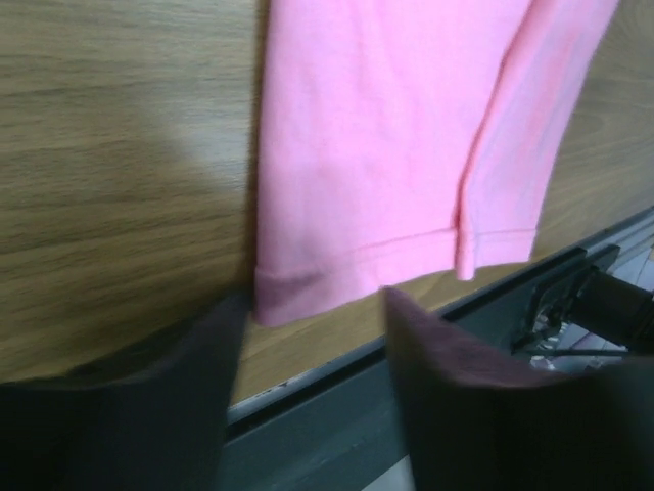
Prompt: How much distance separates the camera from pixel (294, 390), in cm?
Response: I'd say 20.1 cm.

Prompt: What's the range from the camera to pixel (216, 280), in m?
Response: Estimated at 0.143 m.

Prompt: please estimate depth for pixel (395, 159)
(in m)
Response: It's roughly 0.173 m from the lens.

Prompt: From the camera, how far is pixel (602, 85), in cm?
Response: Roughly 27.6 cm.

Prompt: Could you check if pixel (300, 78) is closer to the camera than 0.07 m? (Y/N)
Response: N

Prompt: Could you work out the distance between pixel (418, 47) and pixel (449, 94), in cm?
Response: roughly 3.0 cm

